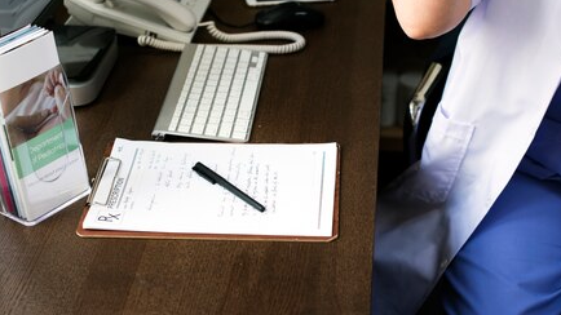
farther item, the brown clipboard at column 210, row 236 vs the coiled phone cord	the coiled phone cord
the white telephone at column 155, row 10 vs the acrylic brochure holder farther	the white telephone
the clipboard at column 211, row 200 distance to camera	5.5 ft
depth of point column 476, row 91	6.1 ft
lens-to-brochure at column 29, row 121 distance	5.2 ft
